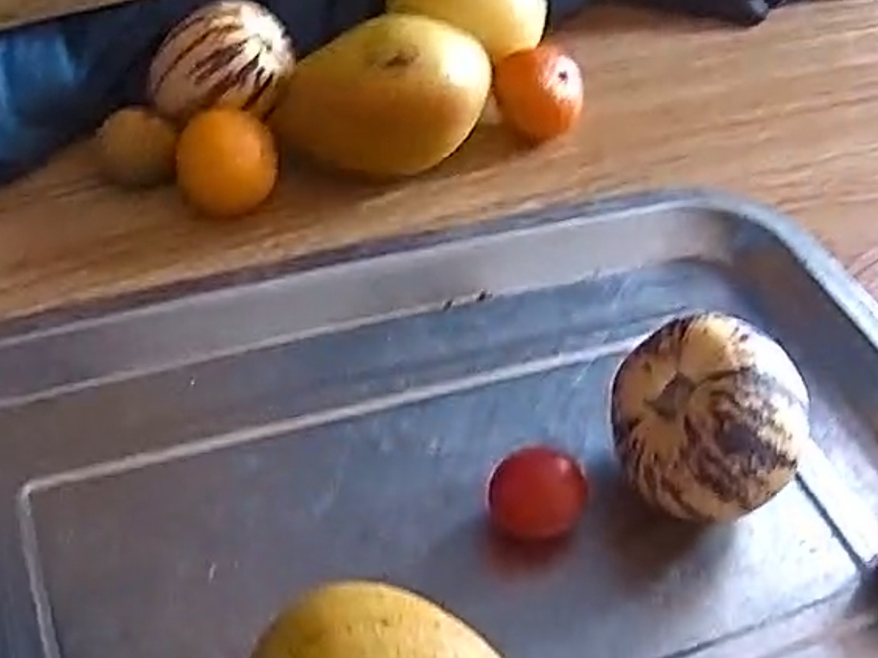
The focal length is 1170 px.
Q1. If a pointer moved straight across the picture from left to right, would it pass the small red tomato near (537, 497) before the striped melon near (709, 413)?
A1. Yes.

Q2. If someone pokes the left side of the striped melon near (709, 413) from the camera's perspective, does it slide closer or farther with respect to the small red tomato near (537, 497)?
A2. Farther.

